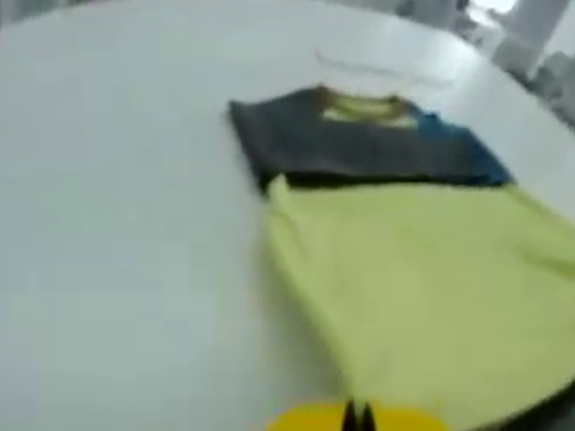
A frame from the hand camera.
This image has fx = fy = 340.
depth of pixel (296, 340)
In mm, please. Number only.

214

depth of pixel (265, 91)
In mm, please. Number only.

442

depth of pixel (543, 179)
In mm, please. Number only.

449

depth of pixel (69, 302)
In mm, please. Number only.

206

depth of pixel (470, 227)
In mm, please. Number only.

285

